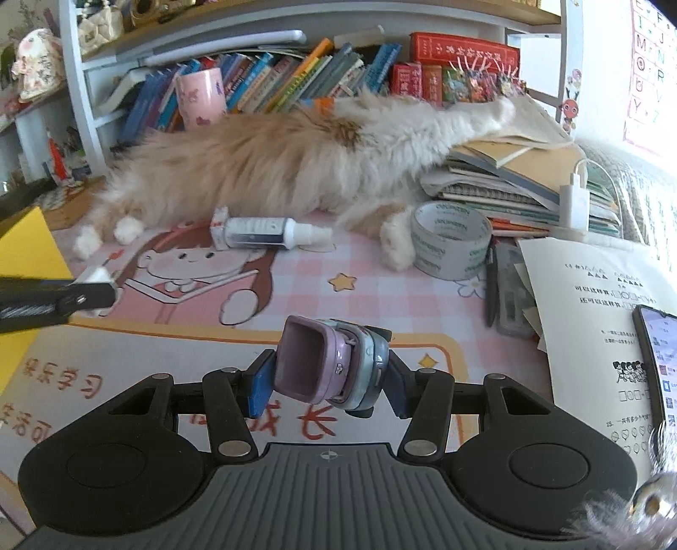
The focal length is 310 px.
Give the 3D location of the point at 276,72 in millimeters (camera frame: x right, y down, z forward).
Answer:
(-92, -383, 483)

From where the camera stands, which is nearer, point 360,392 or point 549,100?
point 360,392

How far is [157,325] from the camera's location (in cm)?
25.7

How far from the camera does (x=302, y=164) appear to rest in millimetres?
336

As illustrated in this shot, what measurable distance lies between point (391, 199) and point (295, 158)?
0.384 feet

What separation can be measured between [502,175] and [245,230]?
288mm

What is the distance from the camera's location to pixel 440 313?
0.252m

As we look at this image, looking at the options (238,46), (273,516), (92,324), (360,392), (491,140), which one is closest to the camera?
(273,516)

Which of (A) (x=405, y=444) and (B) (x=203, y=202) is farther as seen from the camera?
(B) (x=203, y=202)

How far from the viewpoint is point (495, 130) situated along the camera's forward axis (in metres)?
0.314

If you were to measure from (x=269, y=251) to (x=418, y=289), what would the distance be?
0.524 ft

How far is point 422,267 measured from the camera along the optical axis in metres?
0.291

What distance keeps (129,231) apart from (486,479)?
45.8cm

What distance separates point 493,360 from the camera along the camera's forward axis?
0.694 ft

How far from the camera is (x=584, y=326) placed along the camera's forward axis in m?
0.165

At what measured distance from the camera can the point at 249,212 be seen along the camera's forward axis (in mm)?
353

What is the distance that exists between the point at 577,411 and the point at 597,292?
0.106m

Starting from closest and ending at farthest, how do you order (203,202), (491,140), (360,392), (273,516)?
(273,516) < (360,392) < (491,140) < (203,202)

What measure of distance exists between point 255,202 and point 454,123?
0.270m

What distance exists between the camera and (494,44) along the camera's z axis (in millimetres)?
396

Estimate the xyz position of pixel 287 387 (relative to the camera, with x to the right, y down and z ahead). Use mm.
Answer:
(-15, 40, 114)

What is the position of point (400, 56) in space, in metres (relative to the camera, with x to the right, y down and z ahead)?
(0.139, -0.421, 0.472)
